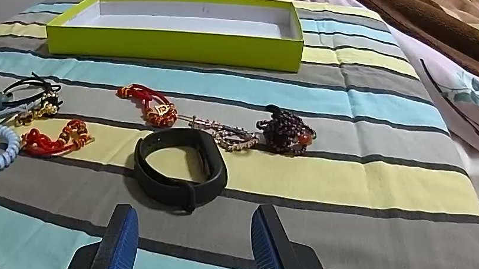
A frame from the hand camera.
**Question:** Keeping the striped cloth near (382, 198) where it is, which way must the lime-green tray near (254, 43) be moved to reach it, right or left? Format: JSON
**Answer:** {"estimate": "right"}

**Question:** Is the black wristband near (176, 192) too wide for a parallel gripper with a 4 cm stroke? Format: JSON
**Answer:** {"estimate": true}

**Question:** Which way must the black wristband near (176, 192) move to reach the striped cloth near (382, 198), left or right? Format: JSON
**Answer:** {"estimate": "right"}

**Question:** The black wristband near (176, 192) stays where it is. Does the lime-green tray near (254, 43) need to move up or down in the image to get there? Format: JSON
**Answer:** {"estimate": "down"}

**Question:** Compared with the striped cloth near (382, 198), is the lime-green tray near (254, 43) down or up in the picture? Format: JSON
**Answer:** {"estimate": "up"}

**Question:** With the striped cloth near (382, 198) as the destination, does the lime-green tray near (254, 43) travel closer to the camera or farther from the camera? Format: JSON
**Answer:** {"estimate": "closer"}

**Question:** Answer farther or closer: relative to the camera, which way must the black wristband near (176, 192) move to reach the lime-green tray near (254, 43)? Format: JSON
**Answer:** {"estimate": "farther"}

